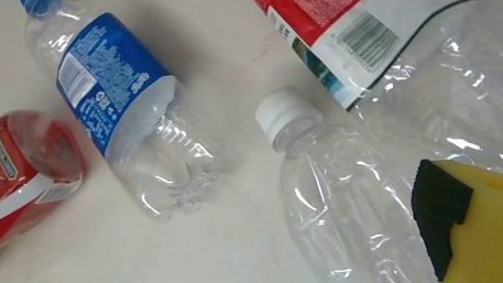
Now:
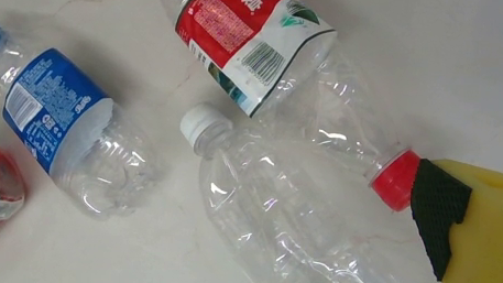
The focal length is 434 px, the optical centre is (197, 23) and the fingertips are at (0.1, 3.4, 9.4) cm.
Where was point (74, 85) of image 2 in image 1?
[130, 58]
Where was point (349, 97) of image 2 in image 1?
[488, 89]
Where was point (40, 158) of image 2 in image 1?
[95, 139]
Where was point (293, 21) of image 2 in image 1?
out of view
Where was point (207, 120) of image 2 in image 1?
[290, 112]
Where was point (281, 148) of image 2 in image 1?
[388, 153]
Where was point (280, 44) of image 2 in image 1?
[392, 18]
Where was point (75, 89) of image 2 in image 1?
[131, 64]
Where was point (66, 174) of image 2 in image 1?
[122, 162]
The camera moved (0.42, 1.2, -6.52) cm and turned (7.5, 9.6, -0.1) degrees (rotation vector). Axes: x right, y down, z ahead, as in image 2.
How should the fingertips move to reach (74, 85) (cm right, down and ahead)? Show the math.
Same point in image 1: (130, 58)
Lens distortion: small
With the camera's turn undone = (130, 58) rotated by (-7.5, -9.6, 0.1) degrees = (50, 119)
Shift in y = 119 - 85 = 34 px
Pixels from centre = 119 - 23 = 96 px
Depth = (focal length * move down - pixels from centre * move ahead) / shift = (434 * 1.2 - 96 * (-6.52)) / 34 = (520.8 - (-625.92)) / 34 = 1146.72 / 34 = 33.7 cm
Right of the camera = (x - centre x) * depth / focal length = (74 - 197) * 33.7 / 434 = -9.6 cm
Down from the camera = (y - centre y) * depth / focal length = (85 - 23) * 33.7 / 434 = 4.8 cm
Offset = (right, down, depth) - fingertips = (-9.6, 4.8, 33.7) - (0.1, 3.4, 9.4) = (-9.7, 1.4, 24.3) cm
Is that point where the fingertips would close? no
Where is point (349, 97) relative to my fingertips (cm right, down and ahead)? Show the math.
Same point in image 1: (488, 89)
Lens distortion: small
With the camera's turn undone = (488, 89) rotated by (-7.5, -9.6, 0.1) degrees = (398, 140)
Shift in x = 398 - 349 = 49 px
Pixels from centre = 398 - 197 = 201 px
Depth = (focal length * move right - pixels from centre * move ahead) / shift = (434 * 0.42 - 201 * (-6.52)) / 49 = (182.28 - (-1310.52)) / 49 = 1492.8 / 49 = 30.5 cm
Right of the camera = (x - centre x) * depth / focal length = (349 - 197) * 30.5 / 434 = 10.7 cm
Down from the camera = (y - centre y) * depth / focal length = (97 - 23) * 30.5 / 434 = 5.2 cm
Offset = (right, down, depth) - fingertips = (10.7, 5.2, 30.5) - (0.1, 3.4, 9.4) = (10.6, 1.8, 21.1) cm
Is that point where the fingertips would close? no
